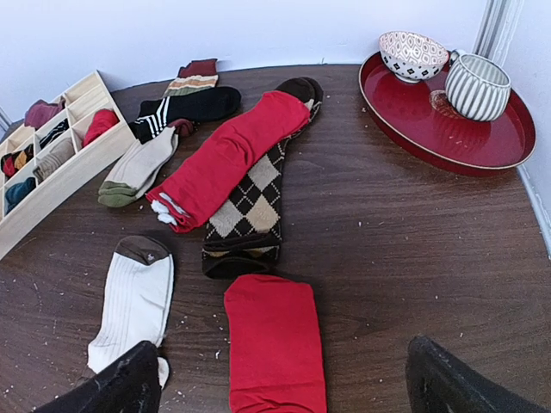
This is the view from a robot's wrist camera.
Input: Estimate the true distance between the surface at 63,268 and the surface at 303,62.
Output: 516 millimeters
Input: How far does the surface at 383,30 lie from the point of view of this shot?
Output: 430 millimeters
Input: Depth estimate for the surface at 60,321, please.
Output: 271 millimeters
Input: For this image, determine the depth of the surface at 63,268.
Output: 310 millimeters
